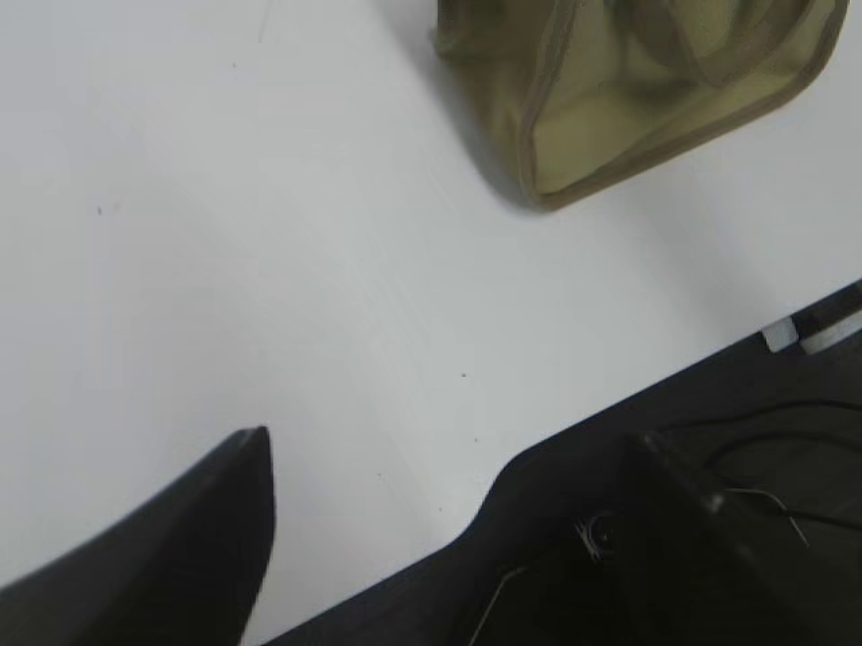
1. my fingertips and the bag at x=590, y=90, less than 39 cm apart? True or false?
true
